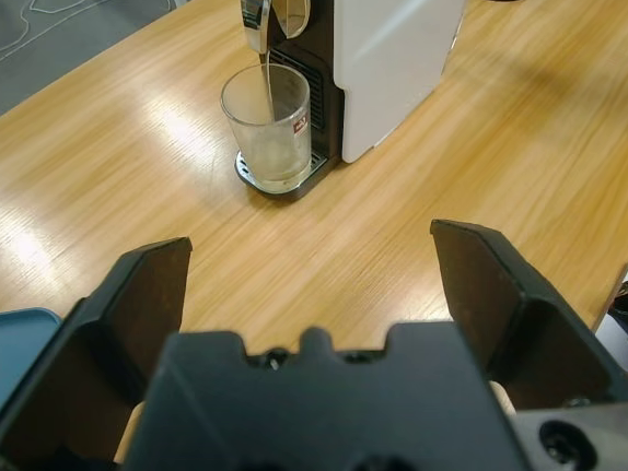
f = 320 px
> Which is at less depth: the surface at [566, 155] or the surface at [186, 75]?
surface at [566, 155]
> If I'm looking through this camera, how far away is the surface at [72, 273]? I need it in inches. Roughly is fine.
12
> What depth does the camera see the surface at [56, 450] at? I need it in inches. Roughly is fine.
2
> Compare the depth of the surface at [47, 87] and the surface at [64, 221]; which is closer to the camera?
surface at [64, 221]
